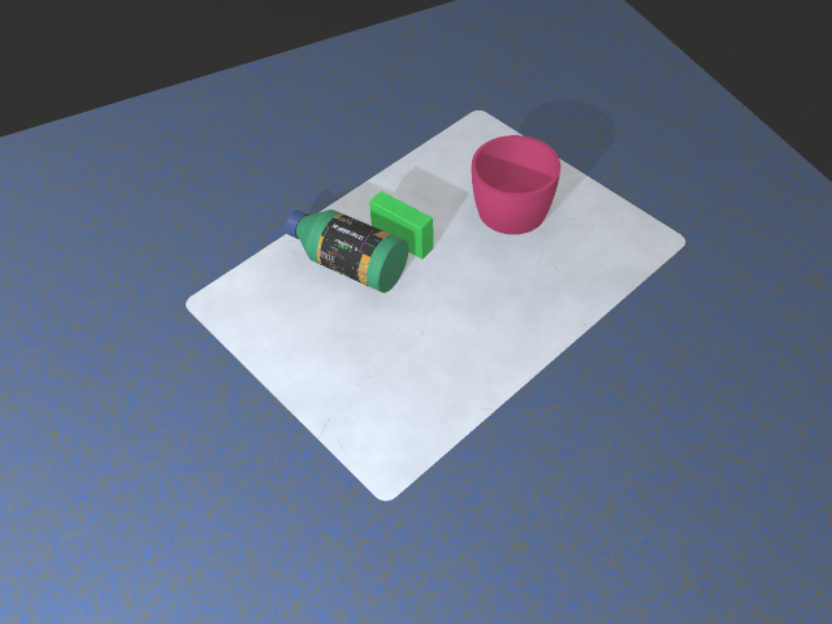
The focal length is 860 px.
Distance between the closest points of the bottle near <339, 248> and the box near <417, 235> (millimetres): 16
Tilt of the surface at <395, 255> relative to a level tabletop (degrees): 89
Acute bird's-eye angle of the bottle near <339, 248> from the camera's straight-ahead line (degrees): 57
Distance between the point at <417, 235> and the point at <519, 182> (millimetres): 163
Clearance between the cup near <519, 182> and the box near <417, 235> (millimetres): 61
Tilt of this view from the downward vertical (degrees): 38
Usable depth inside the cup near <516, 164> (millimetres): 65
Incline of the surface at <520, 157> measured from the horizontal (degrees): 84
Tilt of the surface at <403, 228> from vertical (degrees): 1
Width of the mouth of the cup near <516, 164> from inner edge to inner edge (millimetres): 89
